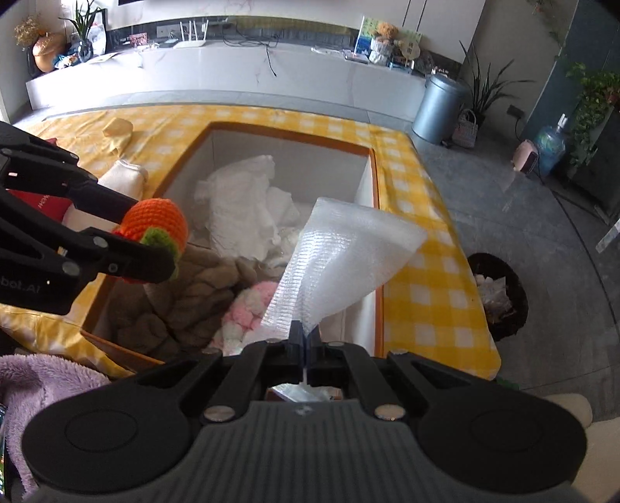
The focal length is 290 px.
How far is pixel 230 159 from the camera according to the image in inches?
14.39

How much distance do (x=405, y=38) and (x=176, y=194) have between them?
180.1cm

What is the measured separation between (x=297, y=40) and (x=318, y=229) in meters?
1.90

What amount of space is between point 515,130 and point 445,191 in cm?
136.1

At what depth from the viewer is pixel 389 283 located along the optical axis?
13.82 inches

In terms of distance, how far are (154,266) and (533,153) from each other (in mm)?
2150

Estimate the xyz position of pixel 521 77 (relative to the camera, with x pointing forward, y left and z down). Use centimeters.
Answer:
(133.2, -154.5, -132.0)

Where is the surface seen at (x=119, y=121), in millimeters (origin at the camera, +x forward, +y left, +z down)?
(450, 378, -281)

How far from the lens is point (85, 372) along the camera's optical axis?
21.5cm

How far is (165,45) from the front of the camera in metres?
1.30

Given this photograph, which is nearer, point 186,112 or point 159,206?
point 159,206

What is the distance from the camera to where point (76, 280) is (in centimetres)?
7.4

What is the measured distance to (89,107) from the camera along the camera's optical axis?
53.83 inches

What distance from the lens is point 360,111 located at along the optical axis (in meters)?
1.55

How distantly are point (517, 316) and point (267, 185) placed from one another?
2.169 feet

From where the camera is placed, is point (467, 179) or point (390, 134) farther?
point (467, 179)

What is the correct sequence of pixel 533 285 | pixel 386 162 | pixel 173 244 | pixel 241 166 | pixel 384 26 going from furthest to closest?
pixel 384 26 → pixel 533 285 → pixel 386 162 → pixel 241 166 → pixel 173 244

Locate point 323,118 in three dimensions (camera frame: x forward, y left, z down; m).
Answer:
(0.594, -0.038, -0.316)

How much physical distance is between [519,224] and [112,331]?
1.57 metres

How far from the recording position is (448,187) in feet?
3.98

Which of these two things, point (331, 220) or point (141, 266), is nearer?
point (141, 266)

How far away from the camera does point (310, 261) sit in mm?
155

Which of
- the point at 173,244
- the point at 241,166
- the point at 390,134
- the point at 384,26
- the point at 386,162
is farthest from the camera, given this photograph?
the point at 384,26
